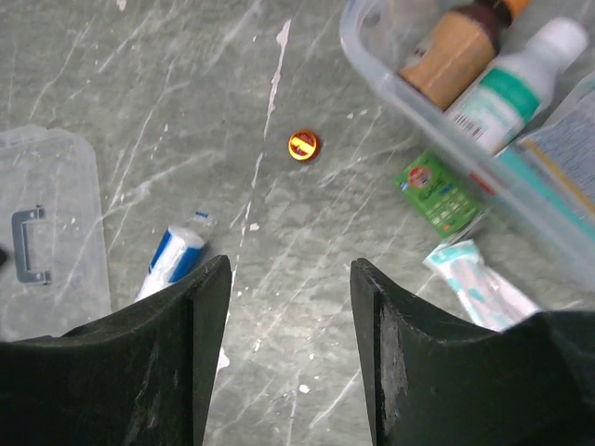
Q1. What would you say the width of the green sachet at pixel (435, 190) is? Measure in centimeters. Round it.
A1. Something like 3 cm.

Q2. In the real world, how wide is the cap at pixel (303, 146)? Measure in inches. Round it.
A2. That'd be about 1 in.

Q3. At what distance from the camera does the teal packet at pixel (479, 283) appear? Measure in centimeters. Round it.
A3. That's 25 cm.

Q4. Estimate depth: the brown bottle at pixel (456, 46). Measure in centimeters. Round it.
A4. Somewhere near 22 cm.

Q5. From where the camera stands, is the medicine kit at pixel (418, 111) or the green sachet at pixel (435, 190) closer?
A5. It's the medicine kit.

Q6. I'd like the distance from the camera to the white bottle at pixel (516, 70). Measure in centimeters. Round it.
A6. Looks like 21 cm.

